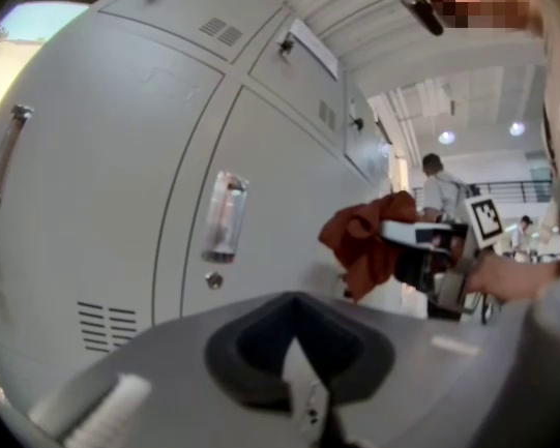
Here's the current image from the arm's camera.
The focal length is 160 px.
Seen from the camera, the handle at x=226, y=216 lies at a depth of 7.5 inches.
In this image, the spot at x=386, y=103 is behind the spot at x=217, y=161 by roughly 124.0 inches.
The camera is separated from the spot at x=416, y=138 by 165.7 inches.
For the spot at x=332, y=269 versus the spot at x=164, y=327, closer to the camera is the spot at x=164, y=327.
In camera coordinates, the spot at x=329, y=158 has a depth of 13.0 inches.
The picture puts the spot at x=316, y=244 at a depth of 11.9 inches.
